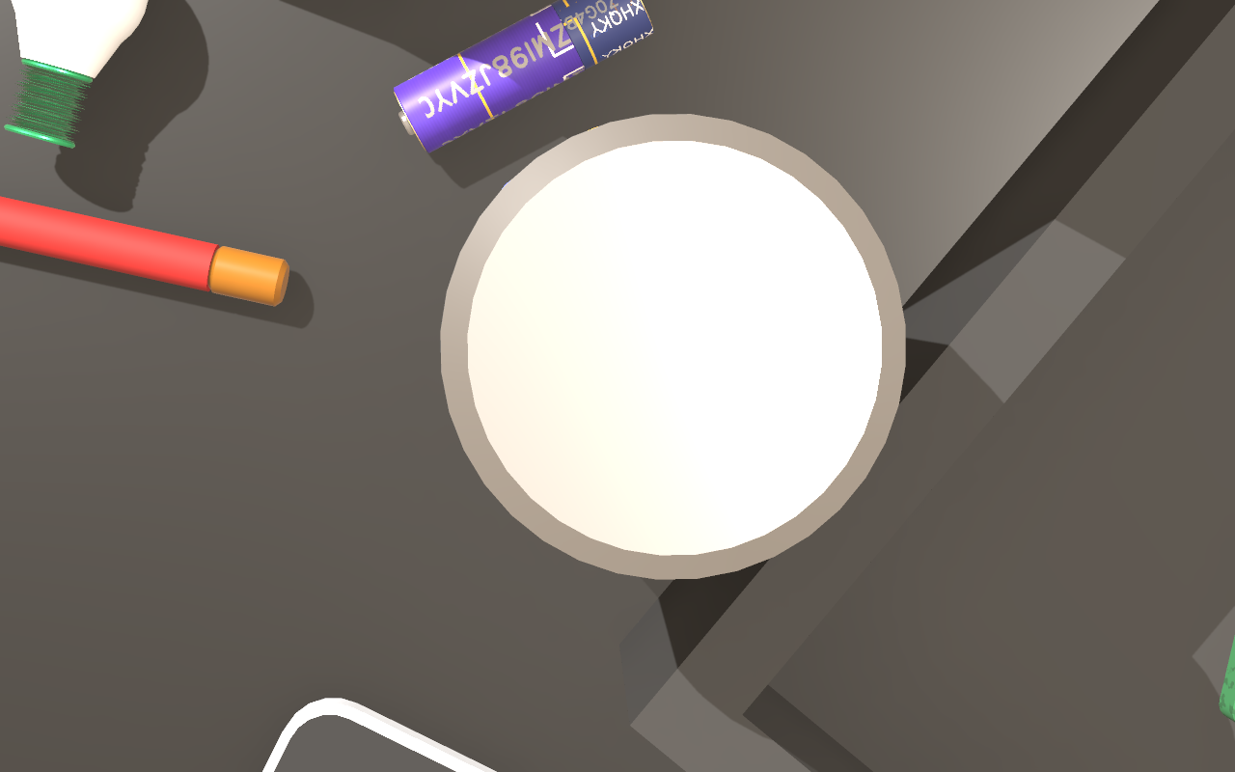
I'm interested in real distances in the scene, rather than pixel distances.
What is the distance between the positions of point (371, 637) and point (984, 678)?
0.403ft

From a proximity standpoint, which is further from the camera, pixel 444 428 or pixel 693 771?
pixel 444 428

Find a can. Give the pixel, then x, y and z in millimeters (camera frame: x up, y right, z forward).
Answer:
(672, 346), at (5, 8, 286)

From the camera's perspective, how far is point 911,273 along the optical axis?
40.9cm

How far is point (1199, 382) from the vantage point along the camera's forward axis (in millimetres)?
408

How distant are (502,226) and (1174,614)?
19.1cm

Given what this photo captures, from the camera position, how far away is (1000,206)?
39.4 centimetres

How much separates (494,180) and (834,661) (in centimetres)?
11.7

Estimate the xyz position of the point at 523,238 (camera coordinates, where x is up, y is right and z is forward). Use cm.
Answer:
(2.0, -1.3, 28.5)

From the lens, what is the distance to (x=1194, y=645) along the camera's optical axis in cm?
41.1

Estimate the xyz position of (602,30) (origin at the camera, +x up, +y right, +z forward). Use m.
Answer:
(0.068, -0.003, 0.391)

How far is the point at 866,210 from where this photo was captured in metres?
0.408

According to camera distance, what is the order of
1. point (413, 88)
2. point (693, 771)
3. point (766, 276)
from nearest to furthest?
point (766, 276) < point (693, 771) < point (413, 88)

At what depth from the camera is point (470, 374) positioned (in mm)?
286

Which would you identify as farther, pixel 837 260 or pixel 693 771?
pixel 693 771

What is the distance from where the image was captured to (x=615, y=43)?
394 mm

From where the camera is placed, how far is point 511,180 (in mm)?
288

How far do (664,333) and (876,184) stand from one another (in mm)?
134
